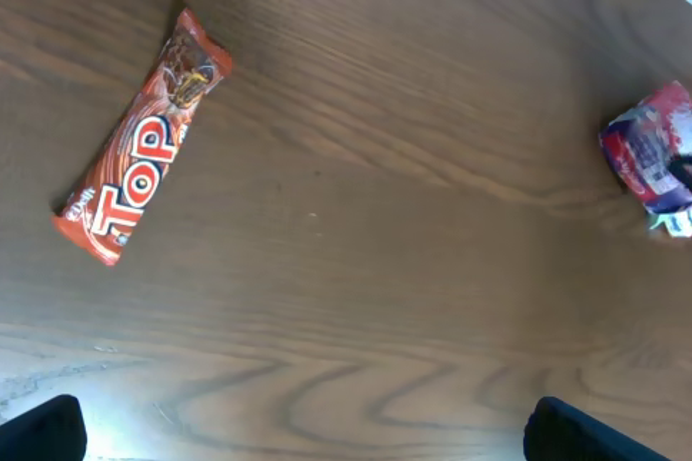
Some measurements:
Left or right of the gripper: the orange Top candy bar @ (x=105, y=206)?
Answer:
left
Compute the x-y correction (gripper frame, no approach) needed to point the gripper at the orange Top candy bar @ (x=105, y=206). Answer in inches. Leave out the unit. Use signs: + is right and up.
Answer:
[-5.1, -1.2]
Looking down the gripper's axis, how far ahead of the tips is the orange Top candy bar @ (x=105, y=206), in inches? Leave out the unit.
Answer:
8.5
